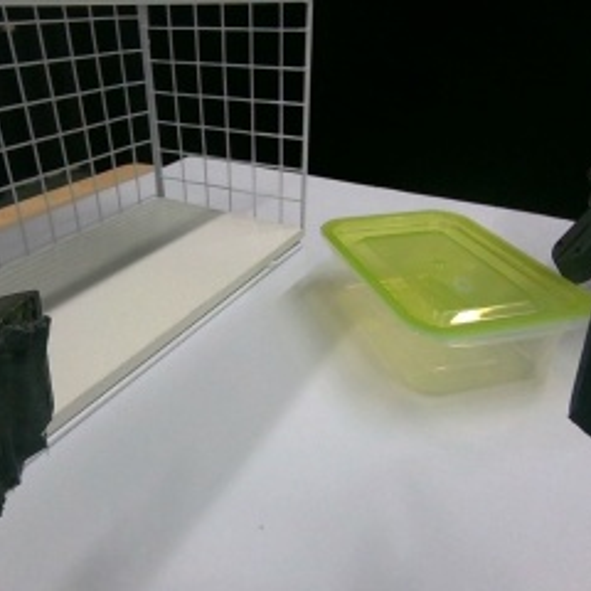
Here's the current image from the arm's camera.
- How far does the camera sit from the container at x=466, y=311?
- about 0.270 meters
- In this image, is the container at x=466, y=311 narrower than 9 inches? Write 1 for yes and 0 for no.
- 1
